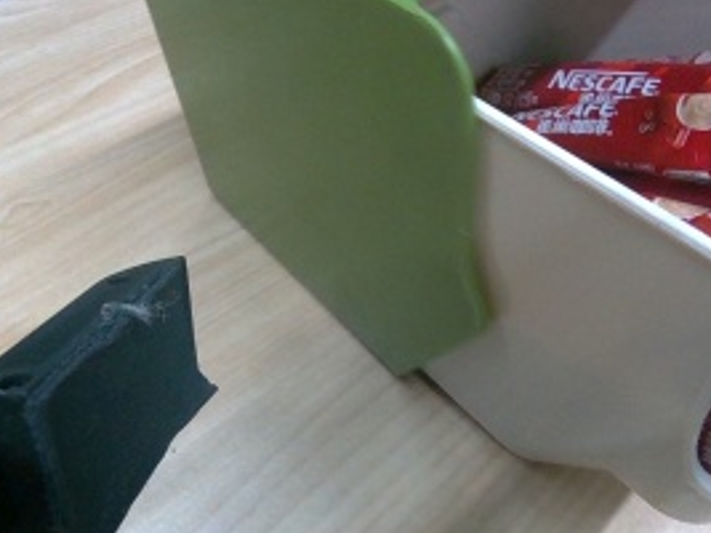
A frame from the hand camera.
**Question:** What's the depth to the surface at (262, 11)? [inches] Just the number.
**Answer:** 5.2

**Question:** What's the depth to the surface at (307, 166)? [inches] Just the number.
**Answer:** 6.2

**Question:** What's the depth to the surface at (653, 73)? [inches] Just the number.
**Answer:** 5.5

